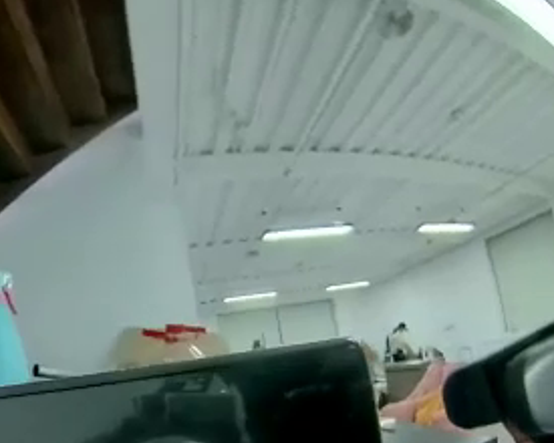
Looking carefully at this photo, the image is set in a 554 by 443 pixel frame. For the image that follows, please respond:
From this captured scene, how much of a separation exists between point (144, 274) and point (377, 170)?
267.9 cm

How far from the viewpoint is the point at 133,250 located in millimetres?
1555

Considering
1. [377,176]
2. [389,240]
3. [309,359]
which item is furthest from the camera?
[389,240]

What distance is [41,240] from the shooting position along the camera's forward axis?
135.6cm

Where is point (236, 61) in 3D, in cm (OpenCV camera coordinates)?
(-20.5, -102.7, 200.6)

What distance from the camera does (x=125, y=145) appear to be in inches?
72.57

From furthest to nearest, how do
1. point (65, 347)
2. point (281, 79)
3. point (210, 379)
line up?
1. point (281, 79)
2. point (65, 347)
3. point (210, 379)

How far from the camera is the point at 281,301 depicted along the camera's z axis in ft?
19.205

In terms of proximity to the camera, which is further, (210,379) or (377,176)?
(377,176)

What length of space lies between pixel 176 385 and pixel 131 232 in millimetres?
1675

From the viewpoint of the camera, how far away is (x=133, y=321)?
4.522 feet

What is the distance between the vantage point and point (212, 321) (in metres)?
5.004

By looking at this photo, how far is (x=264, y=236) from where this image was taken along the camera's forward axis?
3.985m

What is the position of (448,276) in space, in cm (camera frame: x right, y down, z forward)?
(343.9, 88.6, 611.5)

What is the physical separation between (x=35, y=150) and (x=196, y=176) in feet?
4.414

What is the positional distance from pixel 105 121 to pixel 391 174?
9.152ft

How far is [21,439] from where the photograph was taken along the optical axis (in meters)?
0.066

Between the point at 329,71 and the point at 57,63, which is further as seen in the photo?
the point at 329,71

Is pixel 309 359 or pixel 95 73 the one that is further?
pixel 95 73

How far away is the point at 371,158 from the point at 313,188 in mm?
697

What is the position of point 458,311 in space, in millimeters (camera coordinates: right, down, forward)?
(3585, 1462, 5758)

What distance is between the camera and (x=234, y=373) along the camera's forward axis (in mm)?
113

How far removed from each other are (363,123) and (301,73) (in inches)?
34.70
